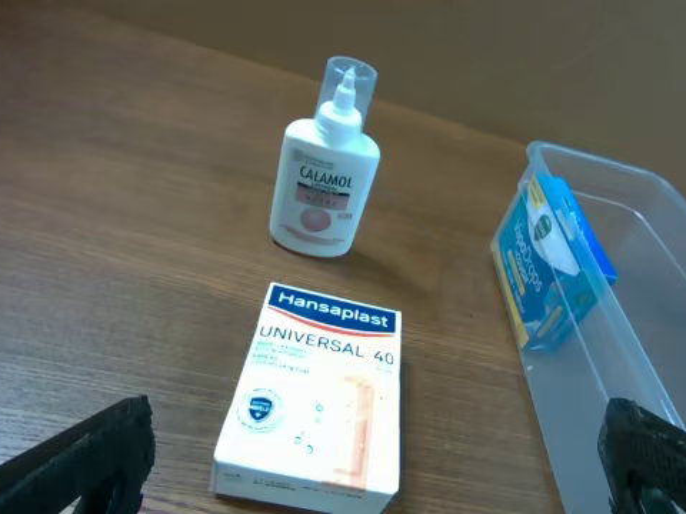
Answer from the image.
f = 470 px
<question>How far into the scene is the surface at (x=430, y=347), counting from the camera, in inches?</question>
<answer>12.3 inches</answer>
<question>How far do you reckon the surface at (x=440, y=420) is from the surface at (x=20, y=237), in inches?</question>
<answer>11.2 inches</answer>
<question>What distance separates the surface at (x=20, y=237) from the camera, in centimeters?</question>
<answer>30.6 centimeters</answer>
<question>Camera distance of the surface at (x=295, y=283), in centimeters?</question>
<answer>32.8 centimeters</answer>
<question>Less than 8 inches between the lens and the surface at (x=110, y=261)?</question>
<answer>No</answer>
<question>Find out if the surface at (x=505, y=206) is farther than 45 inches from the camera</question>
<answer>No</answer>
